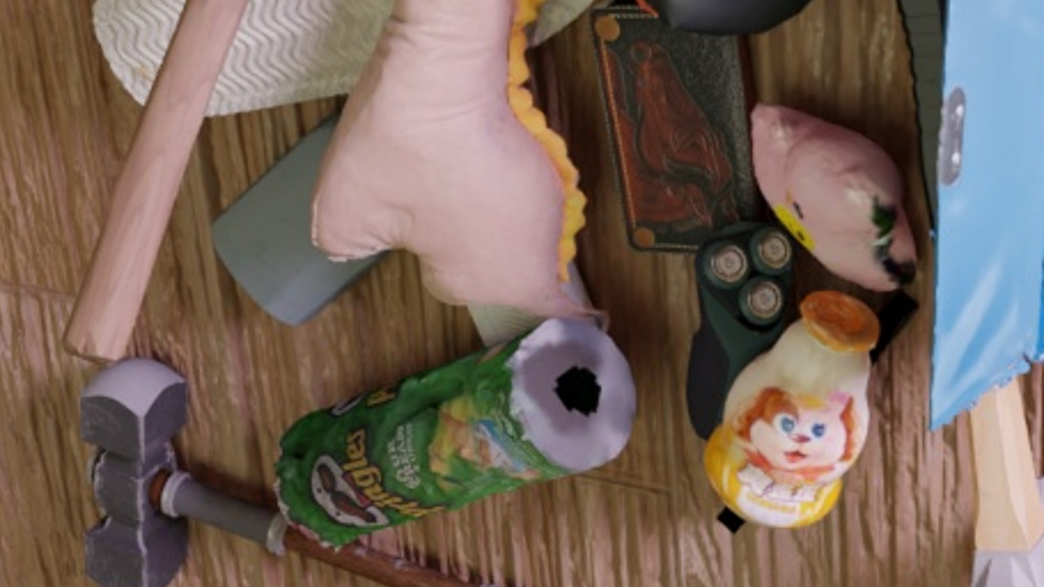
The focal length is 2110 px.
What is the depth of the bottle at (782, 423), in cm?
92.4
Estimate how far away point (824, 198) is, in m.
0.890
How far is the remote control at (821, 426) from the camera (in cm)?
98.5
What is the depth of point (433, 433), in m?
0.995
